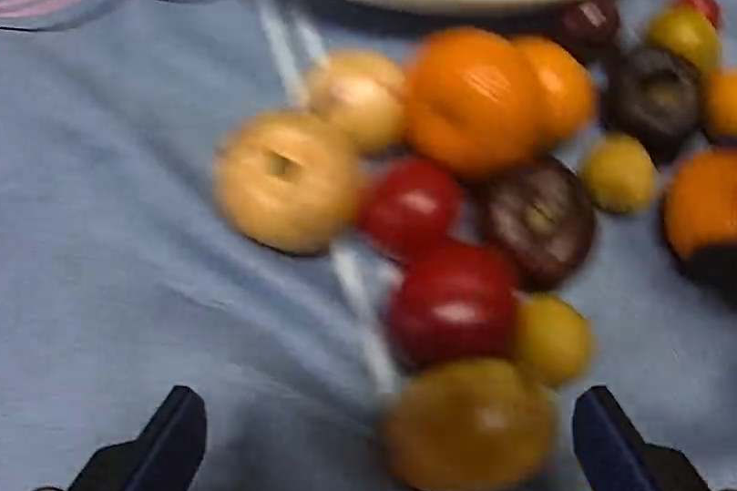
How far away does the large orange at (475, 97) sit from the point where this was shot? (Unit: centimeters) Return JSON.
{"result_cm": 15.9}
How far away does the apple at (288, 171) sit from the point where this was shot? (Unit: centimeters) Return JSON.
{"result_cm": 16.4}
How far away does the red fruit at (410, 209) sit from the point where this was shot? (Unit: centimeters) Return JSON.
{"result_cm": 16.3}
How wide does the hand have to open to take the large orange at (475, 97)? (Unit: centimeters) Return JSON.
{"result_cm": 4.3}
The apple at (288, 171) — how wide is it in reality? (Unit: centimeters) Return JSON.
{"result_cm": 4.6}
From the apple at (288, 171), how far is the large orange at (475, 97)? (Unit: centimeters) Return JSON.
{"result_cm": 5.9}
